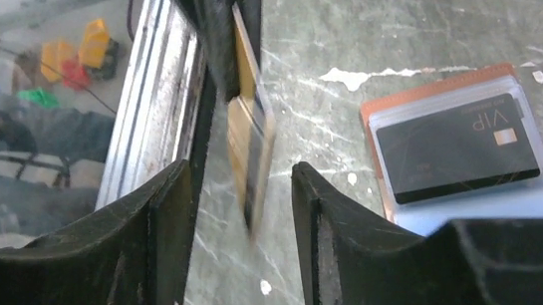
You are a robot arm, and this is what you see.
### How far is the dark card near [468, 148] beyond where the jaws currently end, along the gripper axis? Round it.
around 6 centimeters

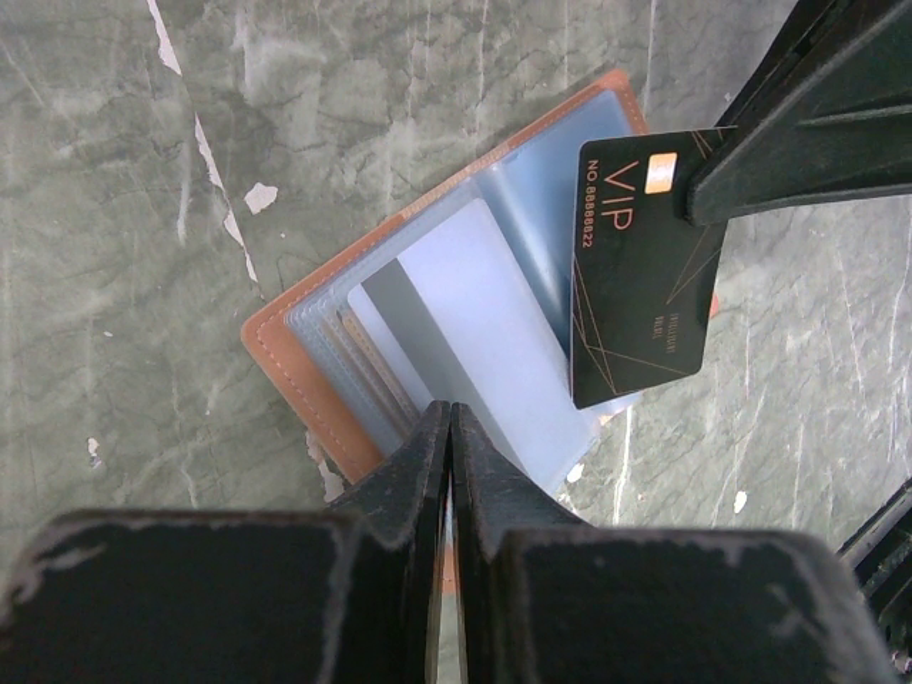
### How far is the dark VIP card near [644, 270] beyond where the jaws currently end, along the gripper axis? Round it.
around 5 centimeters

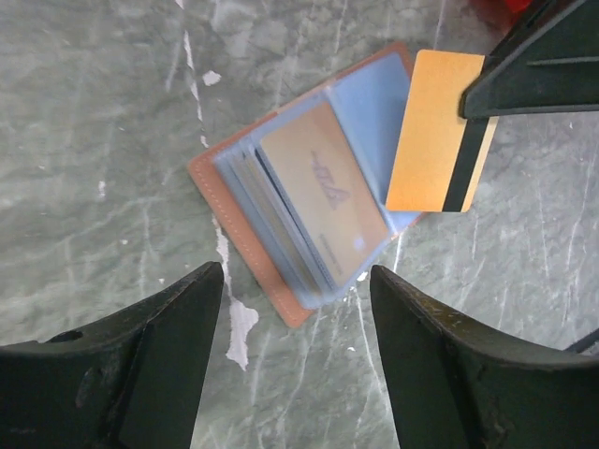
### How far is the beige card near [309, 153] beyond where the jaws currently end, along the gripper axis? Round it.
around 7 centimeters

